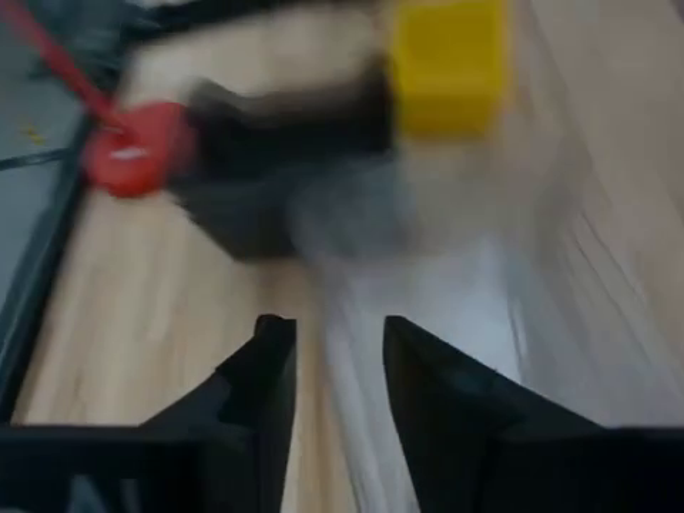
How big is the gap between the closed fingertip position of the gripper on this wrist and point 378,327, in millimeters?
305

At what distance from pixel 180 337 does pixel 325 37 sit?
438 mm

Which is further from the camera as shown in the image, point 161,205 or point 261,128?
point 161,205

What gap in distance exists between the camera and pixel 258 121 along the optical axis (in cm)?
39.7

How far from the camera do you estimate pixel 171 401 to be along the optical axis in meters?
0.413

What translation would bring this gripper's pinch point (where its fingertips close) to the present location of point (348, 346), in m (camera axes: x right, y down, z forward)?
(0.003, 0.059, 0.297)

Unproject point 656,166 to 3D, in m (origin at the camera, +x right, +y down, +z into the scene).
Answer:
(0.284, -0.082, 0.439)

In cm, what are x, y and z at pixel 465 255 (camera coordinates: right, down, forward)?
(11.1, -0.1, 42.9)

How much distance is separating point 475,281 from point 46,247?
0.486 metres

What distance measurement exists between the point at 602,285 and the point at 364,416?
0.741 ft

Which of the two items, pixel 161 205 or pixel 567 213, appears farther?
pixel 161 205

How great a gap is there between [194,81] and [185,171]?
1.042 ft

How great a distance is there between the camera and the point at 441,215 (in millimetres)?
453

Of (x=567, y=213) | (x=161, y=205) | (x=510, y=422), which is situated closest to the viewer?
(x=510, y=422)

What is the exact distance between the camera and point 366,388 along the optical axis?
389 mm

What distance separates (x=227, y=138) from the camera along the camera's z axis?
406 millimetres

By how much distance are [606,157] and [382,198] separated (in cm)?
21.1

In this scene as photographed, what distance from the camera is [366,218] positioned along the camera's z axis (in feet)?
1.530

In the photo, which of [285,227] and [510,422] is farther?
[285,227]

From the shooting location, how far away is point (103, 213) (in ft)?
1.809

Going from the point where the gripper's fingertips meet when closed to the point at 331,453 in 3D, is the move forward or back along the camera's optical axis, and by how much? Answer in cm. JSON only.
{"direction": "forward", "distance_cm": 26.1}

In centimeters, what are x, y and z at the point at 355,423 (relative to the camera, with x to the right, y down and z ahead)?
(1.0, 13.7, 37.8)

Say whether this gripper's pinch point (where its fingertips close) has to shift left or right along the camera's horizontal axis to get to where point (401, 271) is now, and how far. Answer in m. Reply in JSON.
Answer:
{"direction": "right", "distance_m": 0.052}

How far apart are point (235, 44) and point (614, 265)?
560 mm

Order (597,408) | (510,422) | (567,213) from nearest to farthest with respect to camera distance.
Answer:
1. (510,422)
2. (597,408)
3. (567,213)

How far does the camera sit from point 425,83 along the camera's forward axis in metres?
0.452

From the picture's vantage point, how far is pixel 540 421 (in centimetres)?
6.4
